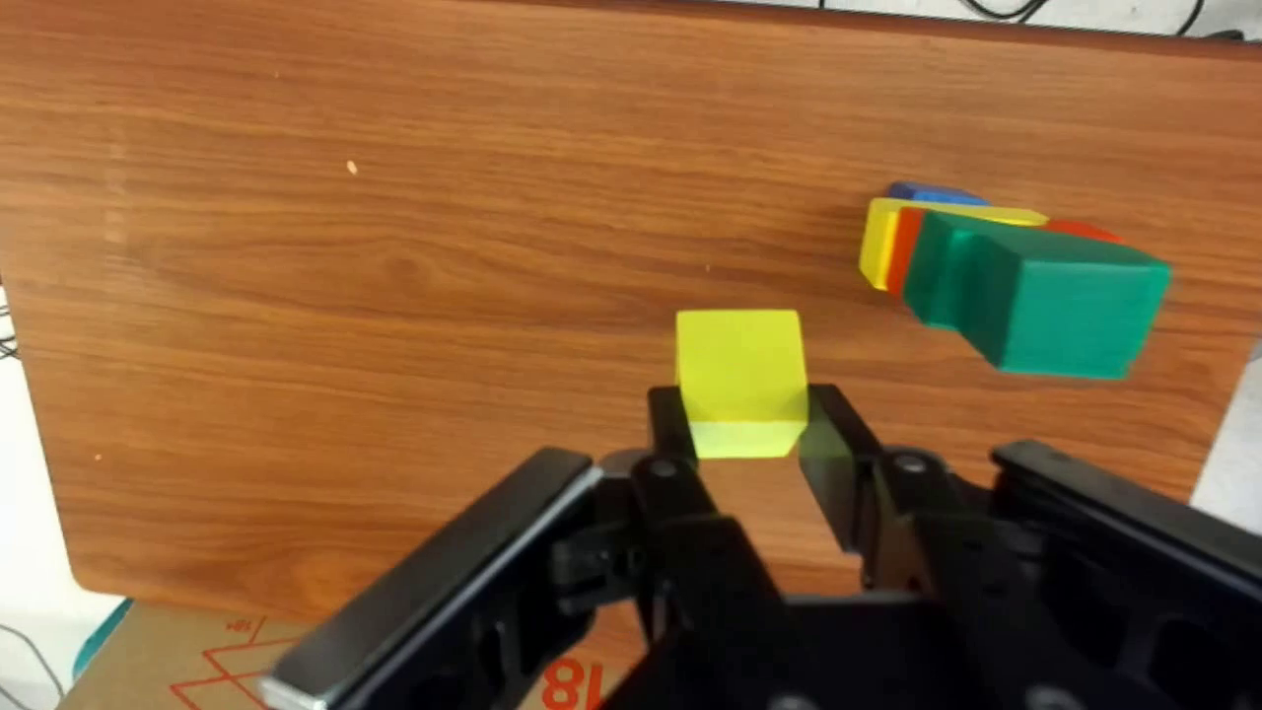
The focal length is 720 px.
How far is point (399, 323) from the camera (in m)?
0.347
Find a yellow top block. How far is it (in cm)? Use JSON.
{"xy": [737, 346], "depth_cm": 16.5}
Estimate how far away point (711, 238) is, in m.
0.316
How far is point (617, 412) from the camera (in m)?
0.351
